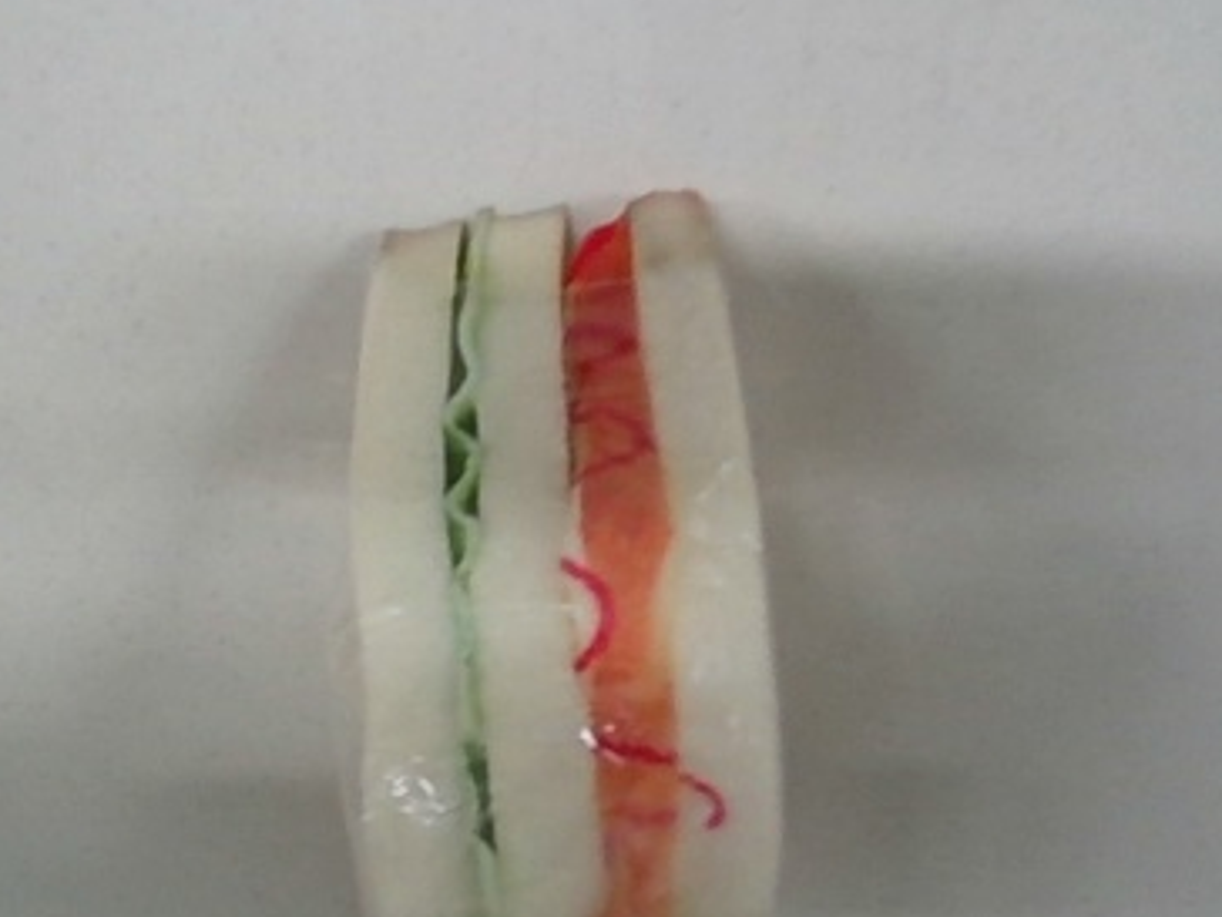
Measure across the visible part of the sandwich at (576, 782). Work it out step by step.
Real span: about 4.4 cm
Endpoints: (356, 785), (779, 780)
Span in pixels = sqrt((779 - 356)^2 + (785 - 780)^2) = 423 px
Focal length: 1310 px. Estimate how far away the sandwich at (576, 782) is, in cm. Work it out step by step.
Distance from the camera = focal length * real span / span in pixels = 1310 * 4.4 / 423 = 13.6 cm
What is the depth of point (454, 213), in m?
0.18
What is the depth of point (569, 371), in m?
0.15
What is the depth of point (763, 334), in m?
0.19
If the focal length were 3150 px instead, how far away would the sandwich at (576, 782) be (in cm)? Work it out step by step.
Distance from the camera = focal length * real span / span in pixels = 3150 * 4.4 / 423 = 32.8 cm
